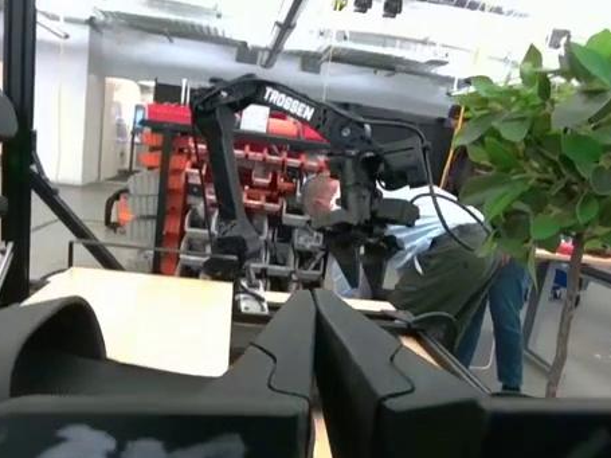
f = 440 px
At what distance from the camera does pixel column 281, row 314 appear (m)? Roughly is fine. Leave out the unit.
0.09

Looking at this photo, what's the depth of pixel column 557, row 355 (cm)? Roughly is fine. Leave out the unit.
40

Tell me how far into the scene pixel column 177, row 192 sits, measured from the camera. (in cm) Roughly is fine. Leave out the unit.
254

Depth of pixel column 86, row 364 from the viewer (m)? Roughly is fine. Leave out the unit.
0.24

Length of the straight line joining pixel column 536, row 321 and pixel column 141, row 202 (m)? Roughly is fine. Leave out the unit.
2.71

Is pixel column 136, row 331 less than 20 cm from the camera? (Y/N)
N

